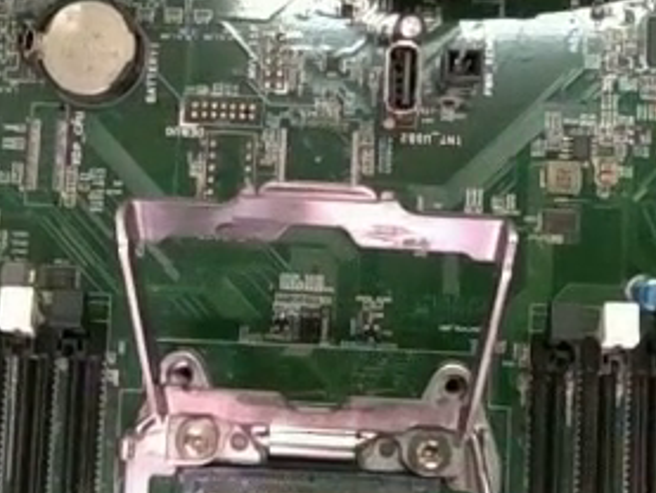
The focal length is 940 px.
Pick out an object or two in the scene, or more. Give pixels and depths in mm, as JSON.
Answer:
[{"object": "cpu cover", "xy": [311, 219], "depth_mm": 195}]

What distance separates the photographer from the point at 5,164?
0.197m

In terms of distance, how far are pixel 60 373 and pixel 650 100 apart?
0.134 metres

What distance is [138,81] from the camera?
198 millimetres

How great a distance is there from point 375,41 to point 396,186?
3.1 centimetres

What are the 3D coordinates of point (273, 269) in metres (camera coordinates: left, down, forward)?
(0.011, 0.005, 0.195)

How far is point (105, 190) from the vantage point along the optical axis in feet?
0.645

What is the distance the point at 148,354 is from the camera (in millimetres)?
186

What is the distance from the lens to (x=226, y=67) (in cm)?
19.8

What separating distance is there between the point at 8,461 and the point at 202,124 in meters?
0.079

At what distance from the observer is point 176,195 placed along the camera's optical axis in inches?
7.74

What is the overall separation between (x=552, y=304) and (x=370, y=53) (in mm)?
64

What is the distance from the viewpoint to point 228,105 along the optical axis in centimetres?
19.7

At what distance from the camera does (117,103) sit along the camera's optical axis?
19.8cm

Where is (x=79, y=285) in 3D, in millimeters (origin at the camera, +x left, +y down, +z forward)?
(51, 8, 195)
